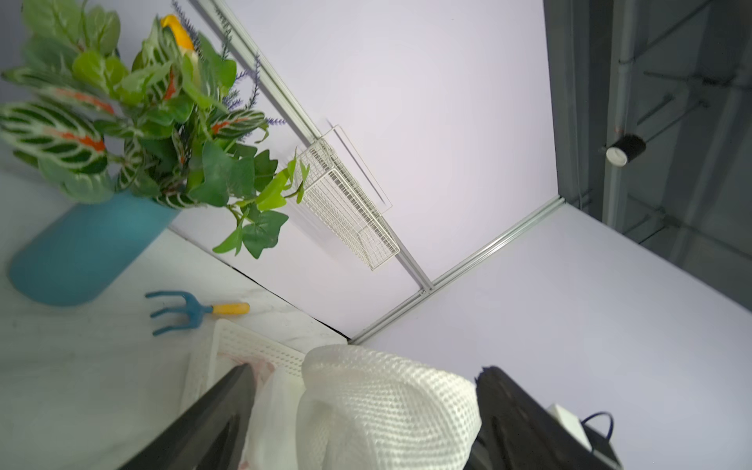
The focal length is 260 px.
Query: If the photo were flipped vertically, which side would the white basket @ x=233, y=340 be on, right or left?
Result: left
Query: If this photo were mirrored left to right, would the leaf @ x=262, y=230 end up on the left half?
Result: no
